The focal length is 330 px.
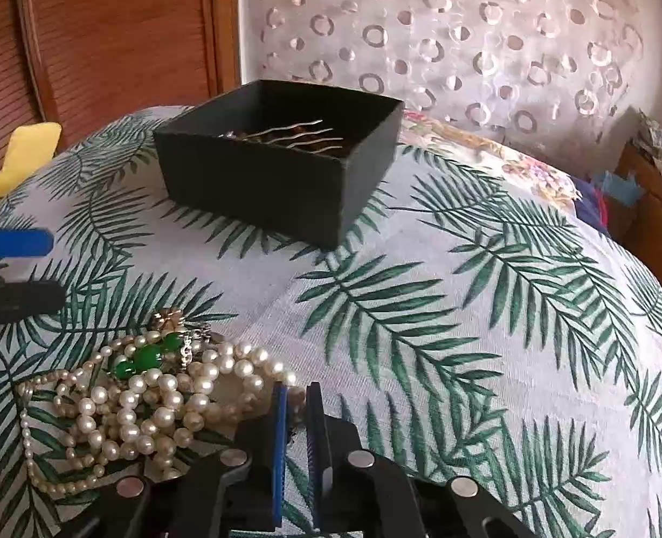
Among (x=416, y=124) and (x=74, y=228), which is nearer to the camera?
(x=74, y=228)

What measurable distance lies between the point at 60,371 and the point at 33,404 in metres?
0.026

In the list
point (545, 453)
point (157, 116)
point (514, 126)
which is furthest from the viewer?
point (514, 126)

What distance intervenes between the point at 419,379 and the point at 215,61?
1392 mm

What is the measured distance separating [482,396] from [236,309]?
0.120m

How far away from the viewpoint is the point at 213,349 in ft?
0.420

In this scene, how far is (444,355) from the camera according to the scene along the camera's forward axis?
142 mm

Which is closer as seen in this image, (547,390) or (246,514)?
(246,514)

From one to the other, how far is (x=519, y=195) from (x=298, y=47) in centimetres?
204.0

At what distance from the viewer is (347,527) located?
0.197ft

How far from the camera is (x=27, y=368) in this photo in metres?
0.113

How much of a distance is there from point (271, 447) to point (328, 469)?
0.054 ft

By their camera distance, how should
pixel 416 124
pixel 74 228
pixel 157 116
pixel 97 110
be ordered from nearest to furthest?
pixel 74 228
pixel 157 116
pixel 97 110
pixel 416 124

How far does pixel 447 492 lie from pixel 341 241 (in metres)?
0.140

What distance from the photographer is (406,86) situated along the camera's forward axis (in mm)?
1723

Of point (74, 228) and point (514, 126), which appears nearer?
point (74, 228)

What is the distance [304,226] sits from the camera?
7.05 inches

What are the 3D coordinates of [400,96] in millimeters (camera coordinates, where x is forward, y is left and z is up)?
(1775, -431, 1042)

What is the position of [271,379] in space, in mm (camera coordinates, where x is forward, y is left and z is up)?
(125, 23, -43)

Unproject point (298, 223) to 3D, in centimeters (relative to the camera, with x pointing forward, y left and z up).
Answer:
(17.9, 1.7, 2.5)

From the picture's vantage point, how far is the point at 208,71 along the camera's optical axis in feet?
3.555

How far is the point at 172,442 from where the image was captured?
10.2 cm

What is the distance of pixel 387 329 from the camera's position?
150 millimetres
